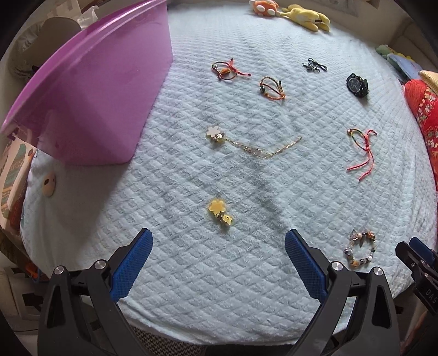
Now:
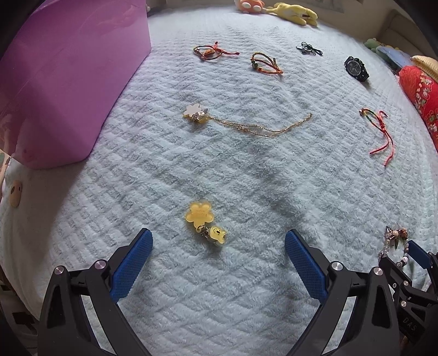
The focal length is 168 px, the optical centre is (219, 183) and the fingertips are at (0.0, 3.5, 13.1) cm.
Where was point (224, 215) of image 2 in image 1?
[232, 208]
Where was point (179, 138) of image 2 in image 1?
[203, 153]
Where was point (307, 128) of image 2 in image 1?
[295, 149]
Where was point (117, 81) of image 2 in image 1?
[148, 94]
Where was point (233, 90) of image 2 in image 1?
[244, 114]
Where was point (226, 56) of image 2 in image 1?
[240, 77]
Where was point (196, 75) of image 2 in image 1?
[215, 97]
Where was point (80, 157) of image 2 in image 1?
[123, 160]
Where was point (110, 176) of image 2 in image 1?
[153, 177]
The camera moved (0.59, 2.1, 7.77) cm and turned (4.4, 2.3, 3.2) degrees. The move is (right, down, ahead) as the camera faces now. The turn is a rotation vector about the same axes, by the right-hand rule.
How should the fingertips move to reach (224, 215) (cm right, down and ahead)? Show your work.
Same point in image 1: (232, 208)
Lens distortion: small
Without the rotation = (232, 208) rotated by (-4.4, -2.3, -3.2) degrees = (227, 221)
Parallax in y = 221 - 215 = 6 px, too small to triangulate
Depth by eye ≈ 12.2 cm
Right of the camera = (x - centre x) × depth / focal length = (224 - 219) × 12.2 / 168 = 0.4 cm
Down from the camera = (y - centre y) × depth / focal length = (215 - 183) × 12.2 / 168 = 2.3 cm
Offset = (right, down, depth) - fingertips = (0.4, 2.3, 12.2) - (0.0, 3.5, 13.1) = (0.4, -1.2, -0.9) cm
Between the fingers? maybe
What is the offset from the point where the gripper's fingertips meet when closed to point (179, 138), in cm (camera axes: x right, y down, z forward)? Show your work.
Same point in image 1: (203, 153)
Lens distortion: too large to triangulate
Depth by eye ≈ 15.2 cm
Right of the camera ≈ -3.7 cm
Down from the camera ≈ -4.3 cm
Offset = (right, down, depth) - fingertips = (-3.7, -4.3, 15.2) - (0.0, 3.5, 13.1) = (-3.7, -7.8, 2.1) cm
Between the fingers? no
